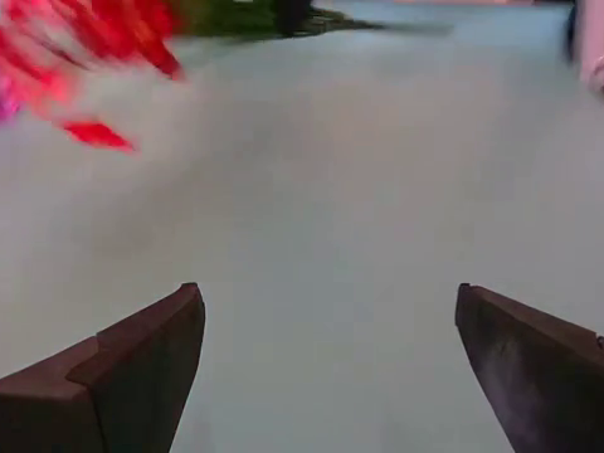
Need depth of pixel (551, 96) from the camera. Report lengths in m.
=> 0.349m
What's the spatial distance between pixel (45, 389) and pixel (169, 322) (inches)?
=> 1.1in
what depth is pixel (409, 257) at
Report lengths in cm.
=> 22.5cm
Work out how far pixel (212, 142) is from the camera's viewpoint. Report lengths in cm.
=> 30.3cm
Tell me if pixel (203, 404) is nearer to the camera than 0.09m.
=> nope
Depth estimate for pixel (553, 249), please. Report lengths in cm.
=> 22.8cm
